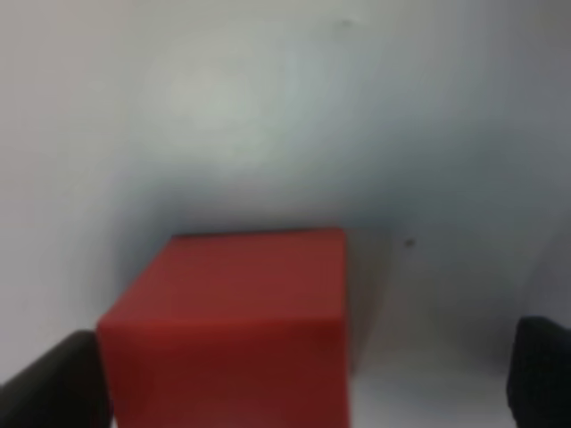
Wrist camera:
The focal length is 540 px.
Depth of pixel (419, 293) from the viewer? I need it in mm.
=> 119 mm
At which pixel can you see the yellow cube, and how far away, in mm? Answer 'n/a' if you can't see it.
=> n/a
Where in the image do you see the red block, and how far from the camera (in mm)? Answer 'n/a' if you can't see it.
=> (235, 321), 80 mm
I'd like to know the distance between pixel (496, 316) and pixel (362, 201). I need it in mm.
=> 39 mm
